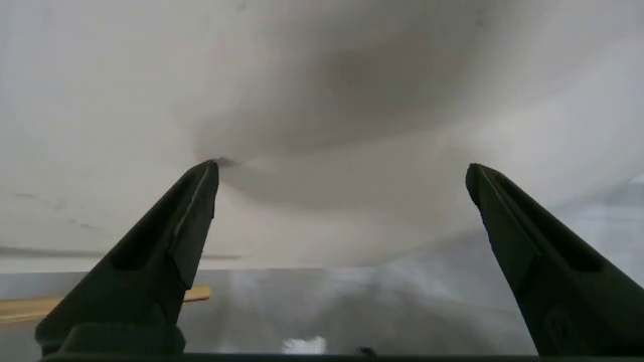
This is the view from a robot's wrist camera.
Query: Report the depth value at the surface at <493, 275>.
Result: Close to 59.6cm.
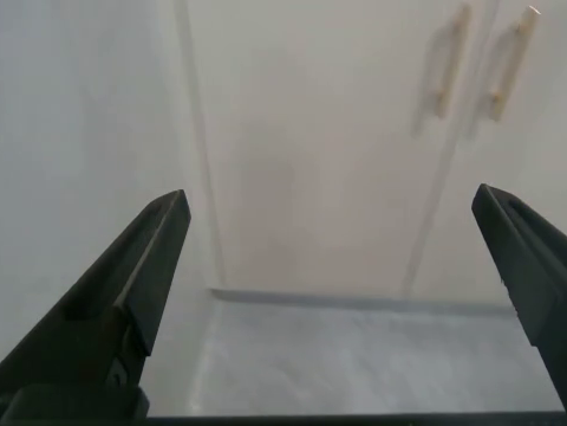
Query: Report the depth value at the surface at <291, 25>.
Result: Close to 47.4cm.
